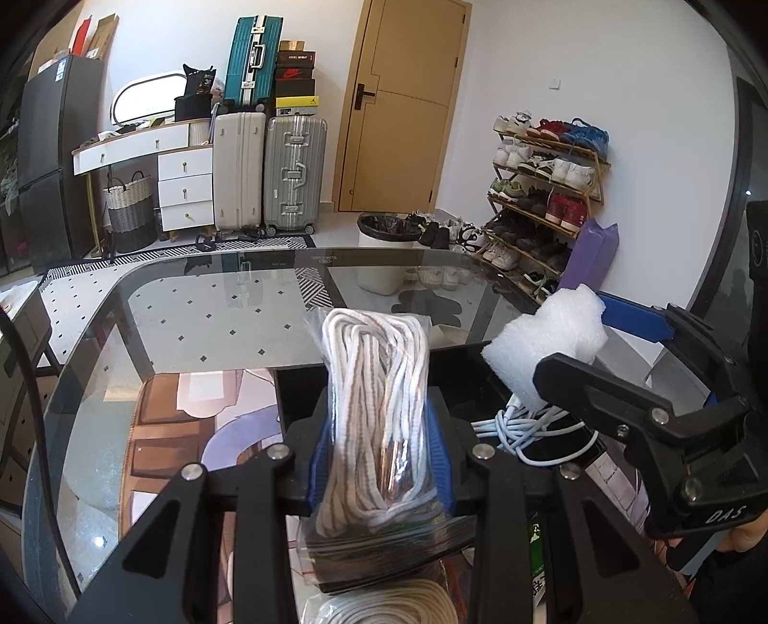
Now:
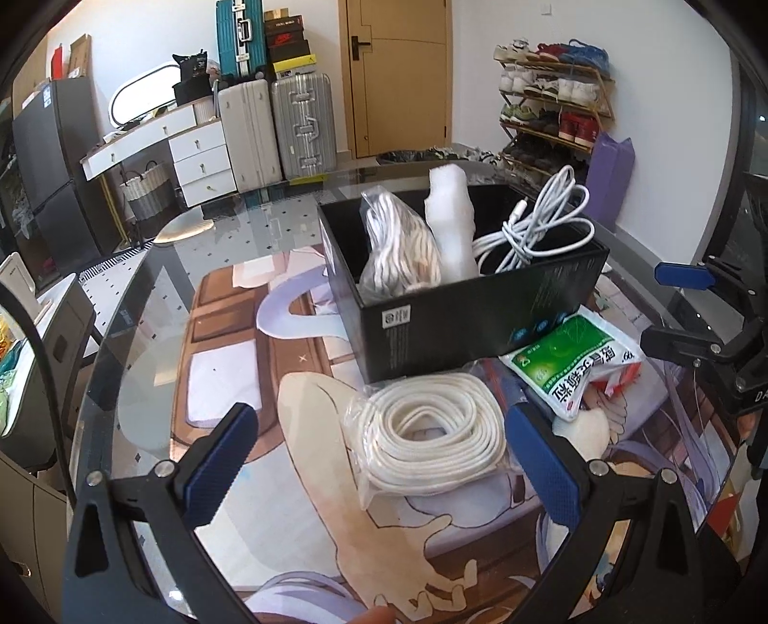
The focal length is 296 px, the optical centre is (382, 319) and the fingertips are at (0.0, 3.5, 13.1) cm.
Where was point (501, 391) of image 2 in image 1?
[459, 589]
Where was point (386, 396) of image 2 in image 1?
[342, 610]
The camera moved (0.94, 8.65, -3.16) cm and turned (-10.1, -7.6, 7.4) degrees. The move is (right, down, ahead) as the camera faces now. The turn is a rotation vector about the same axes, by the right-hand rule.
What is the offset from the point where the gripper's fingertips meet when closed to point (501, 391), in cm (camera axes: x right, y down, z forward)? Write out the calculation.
Match in image 1: (459, 589)
Lens distortion: too large to triangulate
Estimated depth ≈ 16.2 cm
Right of the camera ≈ 7.1 cm
Down from the camera ≈ 4.3 cm
Offset = (right, down, depth) - fingertips = (7.1, 4.3, 16.2) - (0.0, 3.5, 13.1) = (7.1, 0.8, 3.1) cm
If I closed now, would that point be between the fingertips? no
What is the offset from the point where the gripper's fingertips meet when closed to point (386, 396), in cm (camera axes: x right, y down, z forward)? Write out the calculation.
Match in image 1: (342, 610)
Lens distortion: too large to triangulate
Estimated depth ≈ 14.3 cm
Right of the camera = (x - centre x) · depth / focal length = (386 - 382) · 14.3 / 296 = 0.2 cm
Down from the camera = (y - centre y) · depth / focal length = (396 - 319) · 14.3 / 296 = 3.7 cm
Offset = (right, down, depth) - fingertips = (0.2, 3.7, 14.3) - (0.0, 3.5, 13.1) = (0.2, 0.2, 1.2) cm
If I closed now, would that point be between the fingertips? maybe
